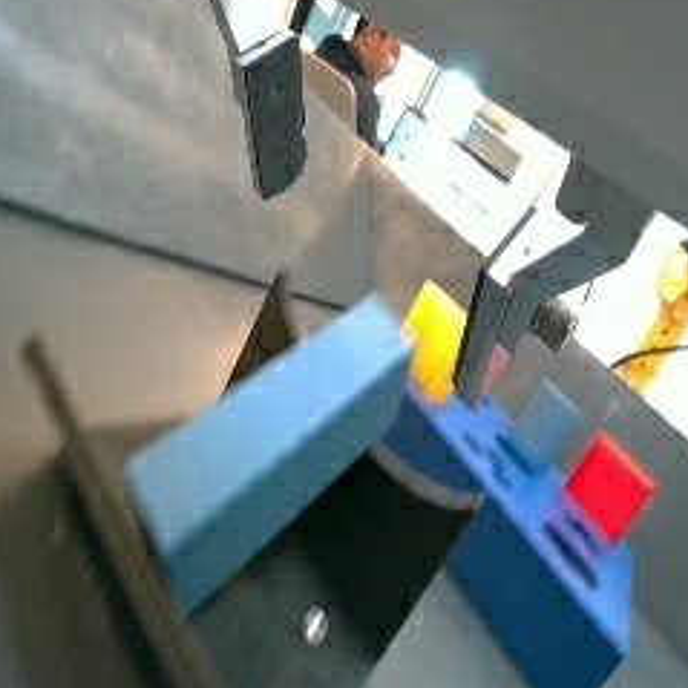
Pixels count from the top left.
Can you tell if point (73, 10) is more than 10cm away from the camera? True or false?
True.

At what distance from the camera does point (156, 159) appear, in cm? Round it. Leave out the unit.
34

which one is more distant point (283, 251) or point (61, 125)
point (283, 251)

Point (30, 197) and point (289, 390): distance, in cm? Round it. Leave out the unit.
22

